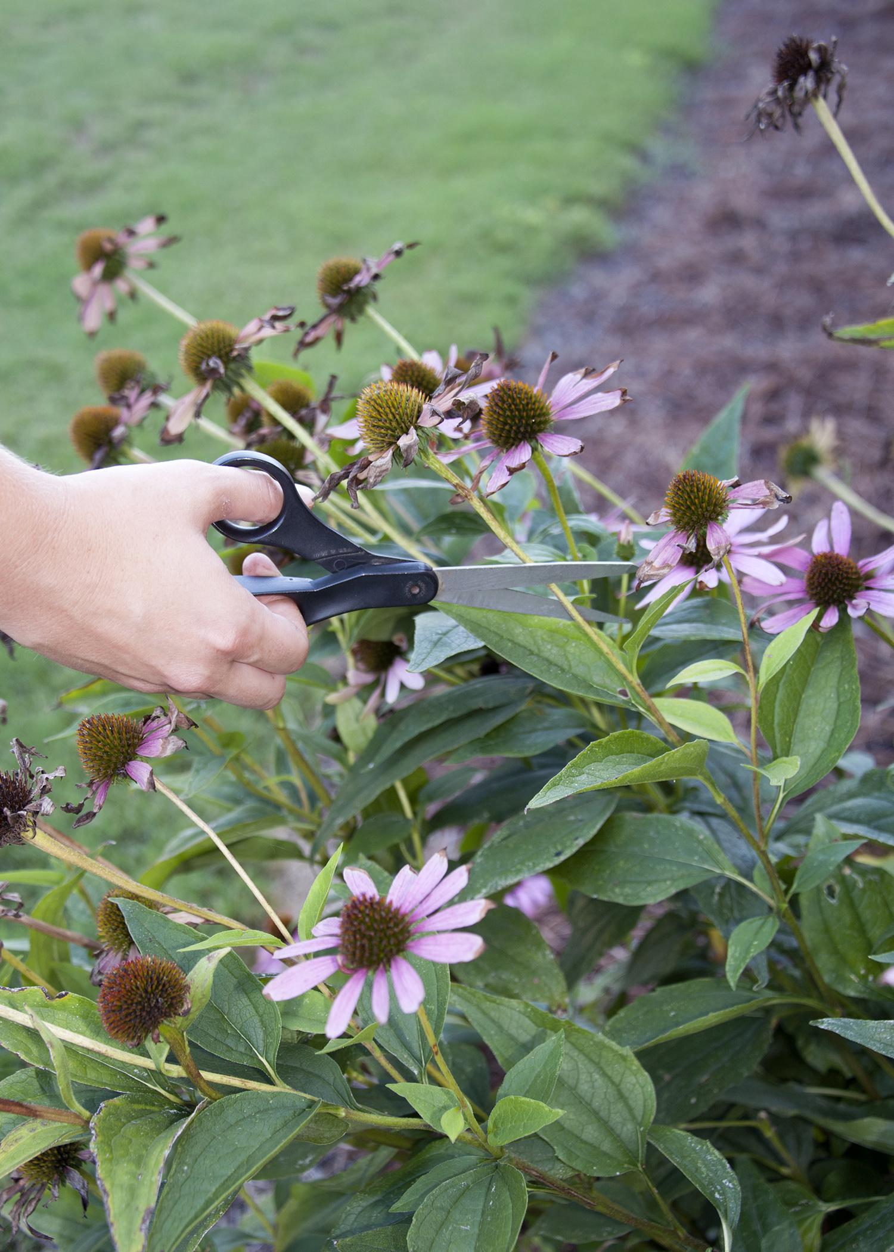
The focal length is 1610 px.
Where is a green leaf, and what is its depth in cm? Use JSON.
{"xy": [422, 741], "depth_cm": 83.7}
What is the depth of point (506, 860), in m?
0.78
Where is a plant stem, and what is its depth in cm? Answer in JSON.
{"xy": [751, 699], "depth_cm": 73.8}
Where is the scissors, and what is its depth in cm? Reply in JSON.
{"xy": [391, 572], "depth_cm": 77.5}
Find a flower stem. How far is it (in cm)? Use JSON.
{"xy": [226, 855], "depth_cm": 69.0}
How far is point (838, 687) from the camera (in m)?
0.76
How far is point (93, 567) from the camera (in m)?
0.70
